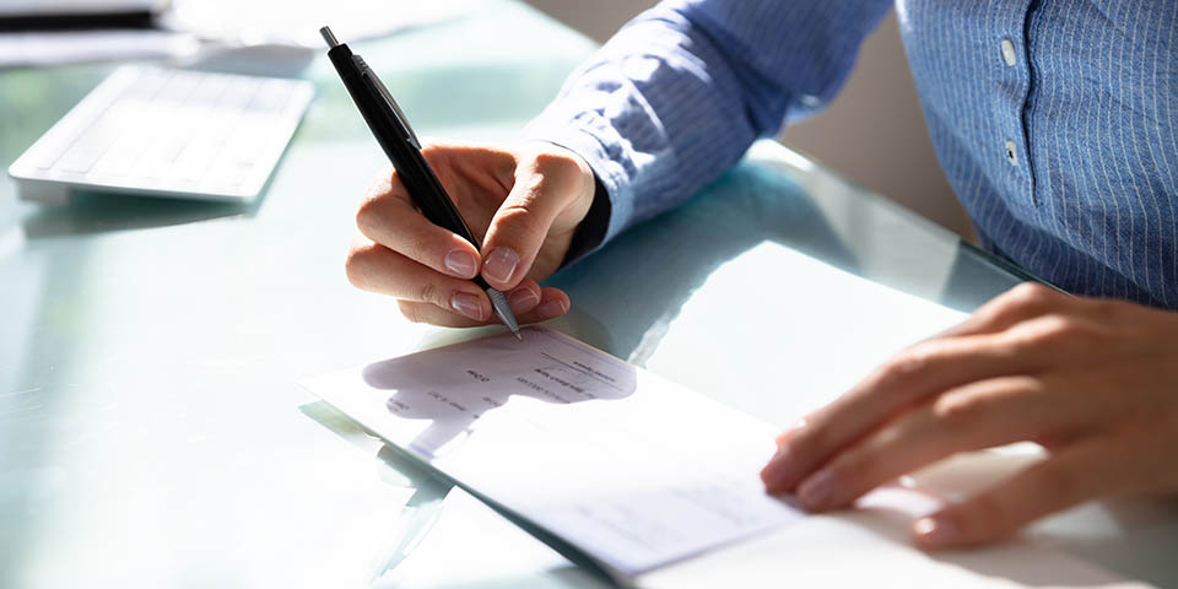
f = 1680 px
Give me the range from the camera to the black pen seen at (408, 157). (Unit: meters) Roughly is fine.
about 0.56 meters
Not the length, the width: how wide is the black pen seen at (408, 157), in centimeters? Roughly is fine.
about 1 centimeter
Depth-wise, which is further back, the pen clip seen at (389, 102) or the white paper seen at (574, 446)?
the pen clip
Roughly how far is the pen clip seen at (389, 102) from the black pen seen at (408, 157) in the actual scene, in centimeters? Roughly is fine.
about 2 centimeters
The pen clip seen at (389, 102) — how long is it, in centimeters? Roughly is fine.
about 4 centimeters
